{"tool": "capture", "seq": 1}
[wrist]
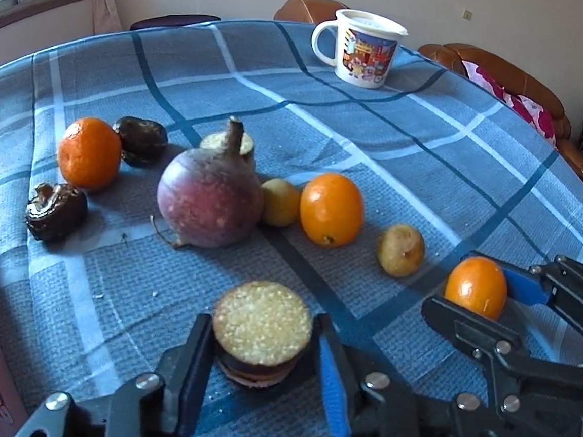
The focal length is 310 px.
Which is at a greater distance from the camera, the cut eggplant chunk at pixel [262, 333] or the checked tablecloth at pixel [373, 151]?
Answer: checked tablecloth
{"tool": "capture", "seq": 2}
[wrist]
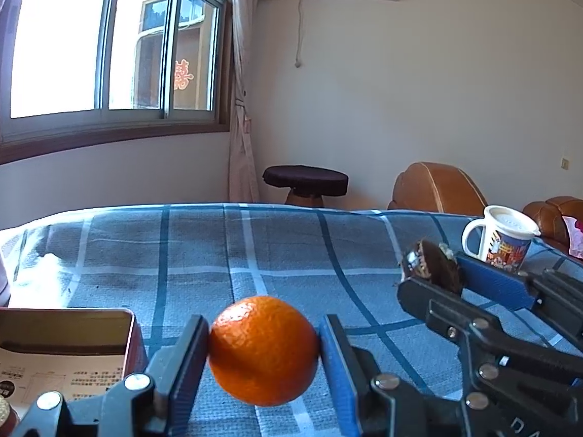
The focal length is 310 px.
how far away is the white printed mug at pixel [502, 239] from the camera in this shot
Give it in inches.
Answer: 13.7
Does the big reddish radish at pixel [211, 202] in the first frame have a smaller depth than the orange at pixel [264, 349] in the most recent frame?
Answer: No.
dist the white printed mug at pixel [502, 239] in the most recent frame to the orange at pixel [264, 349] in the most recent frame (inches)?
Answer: 16.7
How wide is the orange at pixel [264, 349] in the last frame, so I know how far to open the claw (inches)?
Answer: 1.6
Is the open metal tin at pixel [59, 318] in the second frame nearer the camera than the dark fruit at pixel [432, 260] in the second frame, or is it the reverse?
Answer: dark fruit
